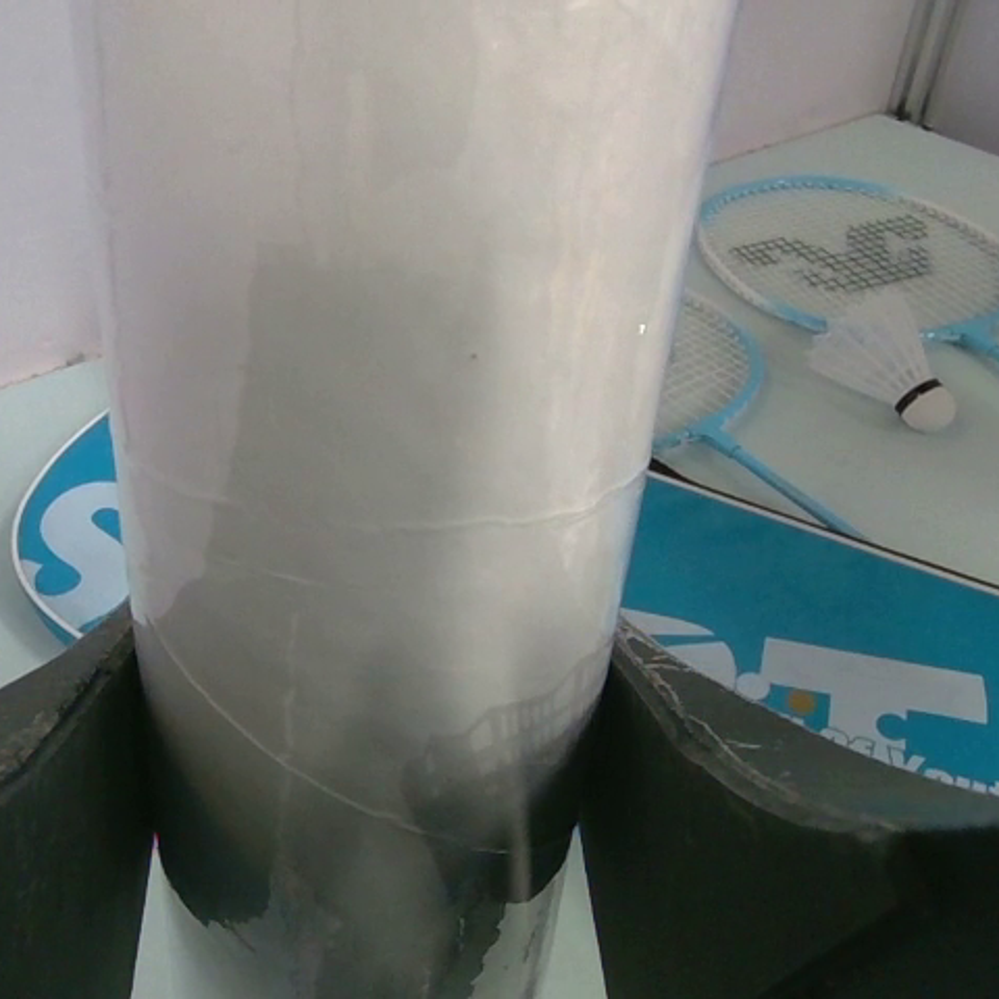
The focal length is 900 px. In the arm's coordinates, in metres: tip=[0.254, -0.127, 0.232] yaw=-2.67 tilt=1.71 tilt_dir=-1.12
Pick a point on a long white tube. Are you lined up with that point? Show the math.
Long white tube: at (406, 167)
Spot straight below the gripper: below the picture
Error right in the picture: about 0.012 m
Error up in the picture: about -0.031 m (measured in the arm's xy plane; from this camera angle, the point appears above the landing spot)
Picture right, in the arm's axes = (cos(yaw), sin(yaw)) = (cos(-2.67), sin(-2.67)) = (-0.891, -0.454)
Picture up, in the arm's axes = (-sin(yaw), cos(yaw)) = (0.454, -0.891)
Move = error right * picture right + error up * picture up = 0.012 * (-0.891, -0.454) + (-0.031) * (0.454, -0.891) = (-0.025, 0.022) m
Goal = tip + move = (0.254, -0.127) + (-0.025, 0.022) = (0.229, -0.105) m
Distance to move = sqrt((-0.025)^2 + 0.022^2) = 0.033 m
Lined up (within 0.02 m)? 0.033 >= 0.02, so no
